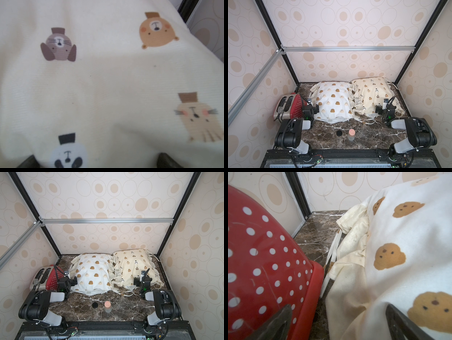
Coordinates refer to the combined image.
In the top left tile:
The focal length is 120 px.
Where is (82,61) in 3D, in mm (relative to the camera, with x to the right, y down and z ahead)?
(-25, -17, 98)

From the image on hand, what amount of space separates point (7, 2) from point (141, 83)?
138 millimetres

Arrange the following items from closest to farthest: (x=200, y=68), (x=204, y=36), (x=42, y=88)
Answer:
(x=42, y=88) < (x=200, y=68) < (x=204, y=36)

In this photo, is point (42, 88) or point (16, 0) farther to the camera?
point (16, 0)

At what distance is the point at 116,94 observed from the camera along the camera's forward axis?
93 mm

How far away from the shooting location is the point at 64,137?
7.9cm

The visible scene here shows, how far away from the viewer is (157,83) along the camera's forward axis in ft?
0.320

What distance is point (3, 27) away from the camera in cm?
9.3

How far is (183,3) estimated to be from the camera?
416 mm

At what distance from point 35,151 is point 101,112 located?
5.2 centimetres

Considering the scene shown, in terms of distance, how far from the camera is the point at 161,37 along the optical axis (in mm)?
111

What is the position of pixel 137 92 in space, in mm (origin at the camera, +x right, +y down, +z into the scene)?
(18, 6, 94)

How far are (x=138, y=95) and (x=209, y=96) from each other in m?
0.051

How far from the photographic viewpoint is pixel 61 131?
0.079m

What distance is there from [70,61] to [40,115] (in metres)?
0.044

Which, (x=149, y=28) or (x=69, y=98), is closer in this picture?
(x=69, y=98)

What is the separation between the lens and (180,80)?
100 millimetres
